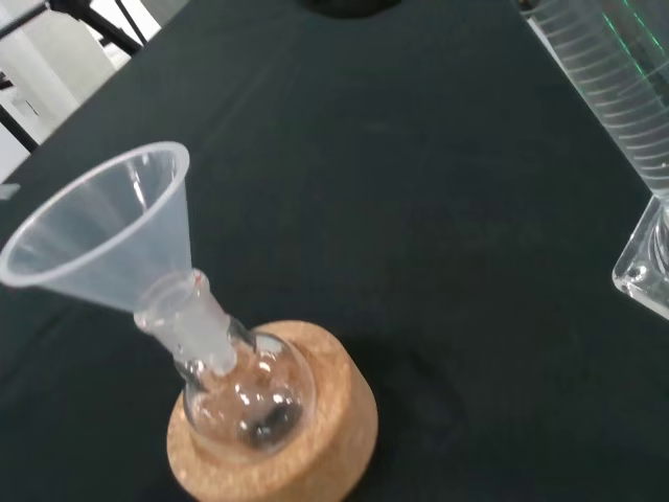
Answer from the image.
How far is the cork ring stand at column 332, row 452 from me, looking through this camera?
22.8 centimetres
